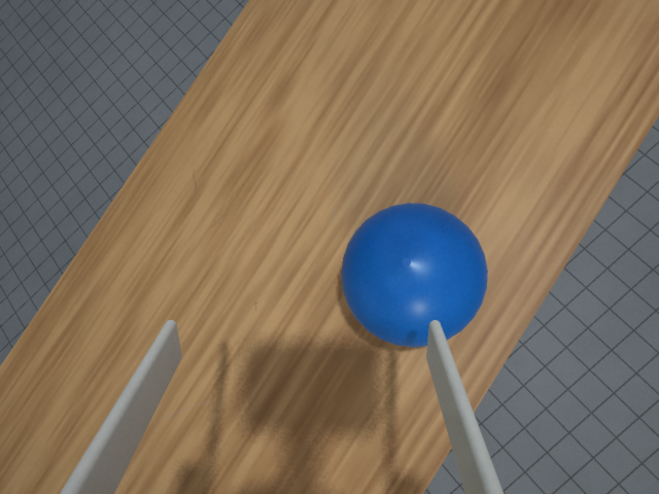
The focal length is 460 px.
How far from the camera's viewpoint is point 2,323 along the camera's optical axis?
0.263 m

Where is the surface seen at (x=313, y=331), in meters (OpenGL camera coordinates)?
(-0.008, -0.040, -0.217)

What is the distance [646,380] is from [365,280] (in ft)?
0.398

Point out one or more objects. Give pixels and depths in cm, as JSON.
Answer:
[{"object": "ball", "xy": [413, 274], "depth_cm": 15.6}]

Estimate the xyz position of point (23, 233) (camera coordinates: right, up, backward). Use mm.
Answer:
(-181, 8, -273)

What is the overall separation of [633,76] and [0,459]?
365 mm

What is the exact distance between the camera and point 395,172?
0.224 metres

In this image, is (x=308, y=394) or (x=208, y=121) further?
(x=208, y=121)

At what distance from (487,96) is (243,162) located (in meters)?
0.127

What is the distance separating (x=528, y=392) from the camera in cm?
19.2

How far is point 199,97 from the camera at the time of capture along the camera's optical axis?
261 millimetres

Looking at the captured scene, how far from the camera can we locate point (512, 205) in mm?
208

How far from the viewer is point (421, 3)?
0.240m

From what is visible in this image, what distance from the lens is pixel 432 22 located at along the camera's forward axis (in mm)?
236

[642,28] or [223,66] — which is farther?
[223,66]

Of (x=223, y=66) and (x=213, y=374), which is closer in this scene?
(x=213, y=374)

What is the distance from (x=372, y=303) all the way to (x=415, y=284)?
0.018m

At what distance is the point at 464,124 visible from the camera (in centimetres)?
22.1
